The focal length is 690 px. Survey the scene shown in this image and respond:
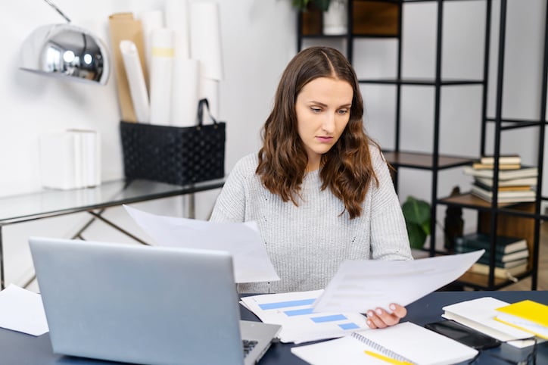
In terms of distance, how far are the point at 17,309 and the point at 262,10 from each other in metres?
2.12

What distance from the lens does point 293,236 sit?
72.7 inches

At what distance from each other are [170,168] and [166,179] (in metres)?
0.06

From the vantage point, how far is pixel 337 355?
1215mm

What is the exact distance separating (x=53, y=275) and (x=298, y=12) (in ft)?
8.26

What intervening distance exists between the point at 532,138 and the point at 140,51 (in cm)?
354

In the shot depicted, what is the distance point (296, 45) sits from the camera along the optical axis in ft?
11.3

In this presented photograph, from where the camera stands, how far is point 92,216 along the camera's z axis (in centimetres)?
264

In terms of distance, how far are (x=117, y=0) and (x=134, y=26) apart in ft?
0.51

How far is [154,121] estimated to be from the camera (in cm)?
259

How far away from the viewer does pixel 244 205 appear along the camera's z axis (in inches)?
73.9

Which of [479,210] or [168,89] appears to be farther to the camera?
[479,210]

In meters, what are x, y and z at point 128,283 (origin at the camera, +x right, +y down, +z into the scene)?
(-0.23, 0.16, 1.10)

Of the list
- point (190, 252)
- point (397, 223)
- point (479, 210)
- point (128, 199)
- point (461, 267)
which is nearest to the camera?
point (190, 252)

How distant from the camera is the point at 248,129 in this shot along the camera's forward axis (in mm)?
3256

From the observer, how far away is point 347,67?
174 centimetres

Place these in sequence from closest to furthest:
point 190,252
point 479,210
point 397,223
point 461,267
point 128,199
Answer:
1. point 190,252
2. point 461,267
3. point 397,223
4. point 128,199
5. point 479,210

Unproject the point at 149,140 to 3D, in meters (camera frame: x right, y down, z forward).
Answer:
(-0.47, -0.16, 2.59)

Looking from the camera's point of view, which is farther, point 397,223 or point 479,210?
point 479,210

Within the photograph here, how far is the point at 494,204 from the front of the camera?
118 inches

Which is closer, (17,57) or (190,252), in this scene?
(190,252)

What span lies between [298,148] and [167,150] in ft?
2.78

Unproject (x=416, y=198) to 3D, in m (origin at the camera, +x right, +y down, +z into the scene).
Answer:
(0.84, 0.09, 4.08)
